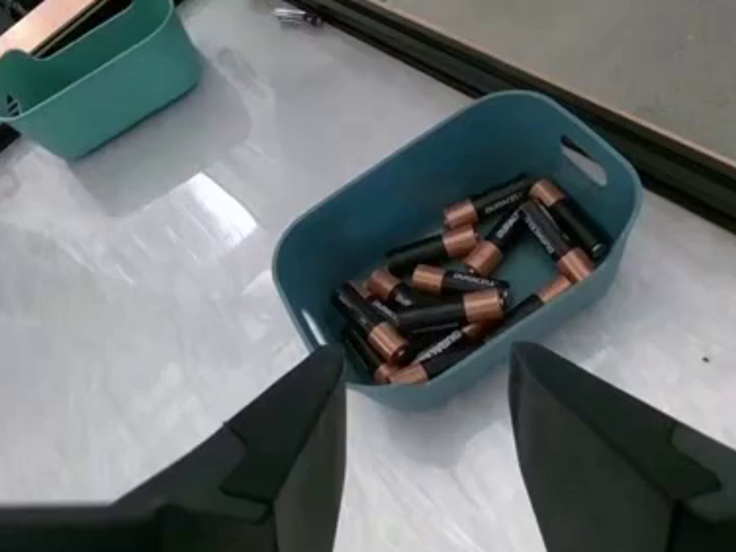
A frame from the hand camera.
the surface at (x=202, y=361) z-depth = 14.3 inches
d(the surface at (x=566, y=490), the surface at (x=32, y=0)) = 96.4 inches
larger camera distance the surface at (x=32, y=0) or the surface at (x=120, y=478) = the surface at (x=32, y=0)
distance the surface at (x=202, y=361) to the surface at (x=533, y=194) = 8.1 inches
